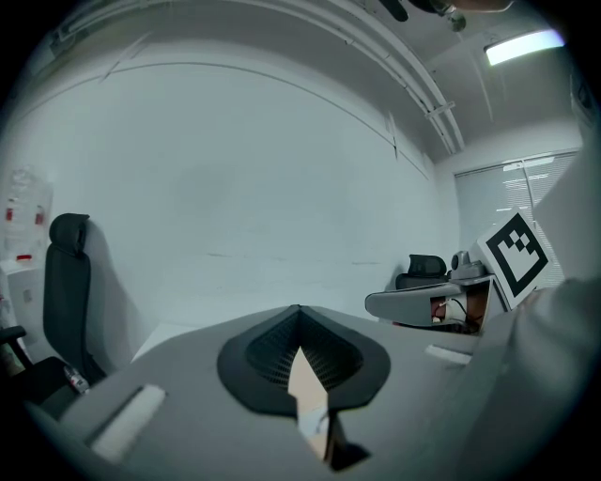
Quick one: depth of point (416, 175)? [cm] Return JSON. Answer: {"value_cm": 133.9}
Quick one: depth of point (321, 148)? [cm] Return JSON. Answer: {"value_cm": 75.0}
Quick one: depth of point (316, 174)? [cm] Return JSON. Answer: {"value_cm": 73.0}
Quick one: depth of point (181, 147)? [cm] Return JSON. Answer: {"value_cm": 44.9}
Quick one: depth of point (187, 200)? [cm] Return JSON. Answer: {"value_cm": 47.5}
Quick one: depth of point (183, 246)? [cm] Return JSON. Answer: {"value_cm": 46.7}
